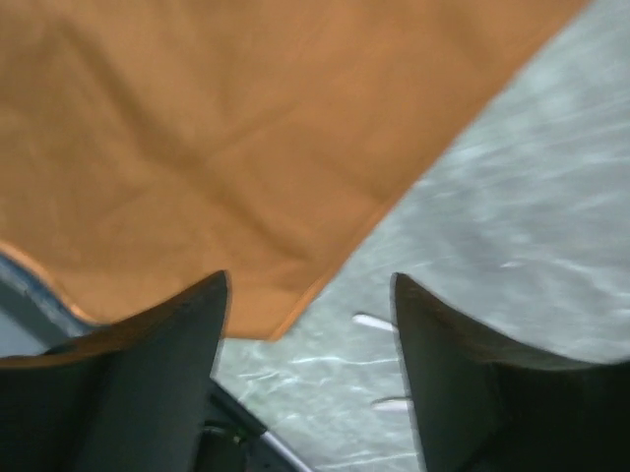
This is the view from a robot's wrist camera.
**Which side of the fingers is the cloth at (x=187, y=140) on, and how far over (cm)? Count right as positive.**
-8.9

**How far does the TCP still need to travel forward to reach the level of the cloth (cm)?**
13.9

